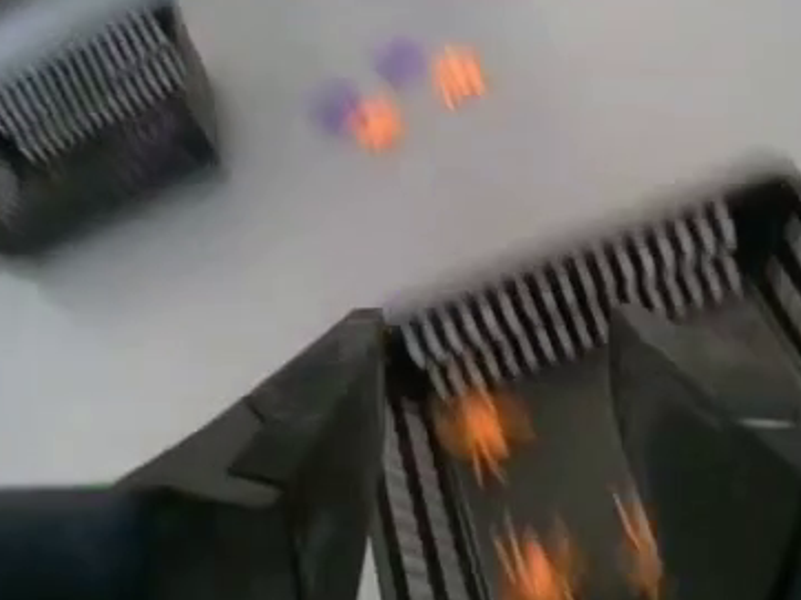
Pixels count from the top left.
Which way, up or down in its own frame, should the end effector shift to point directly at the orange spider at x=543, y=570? It's down.
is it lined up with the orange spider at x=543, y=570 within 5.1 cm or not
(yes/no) No
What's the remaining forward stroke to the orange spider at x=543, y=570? About 6.7 cm, forward only.
